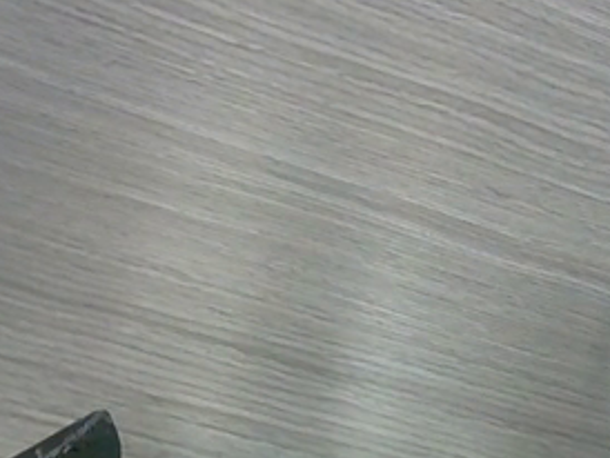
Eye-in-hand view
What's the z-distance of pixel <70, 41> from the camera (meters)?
0.324 m

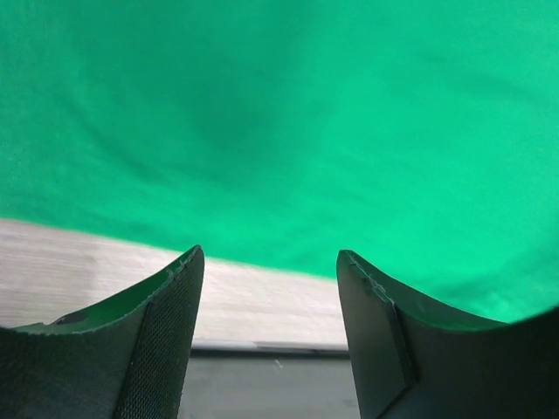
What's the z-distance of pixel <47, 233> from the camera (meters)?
0.183 m

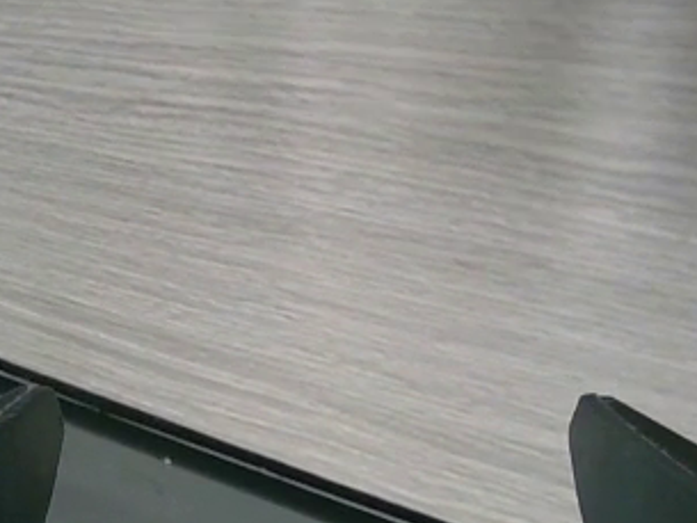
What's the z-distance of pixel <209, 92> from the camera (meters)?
0.275 m

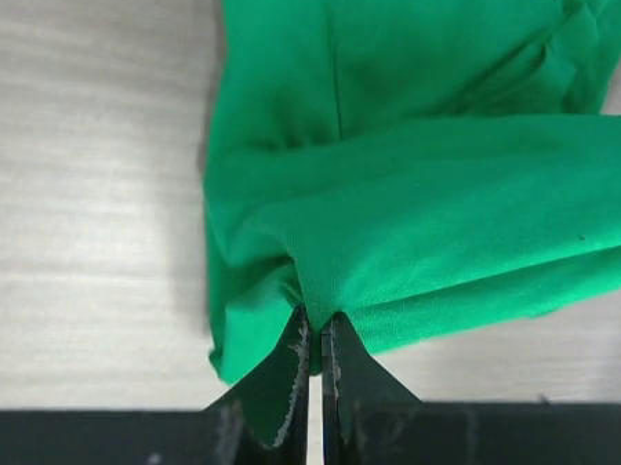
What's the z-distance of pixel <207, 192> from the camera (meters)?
0.242 m

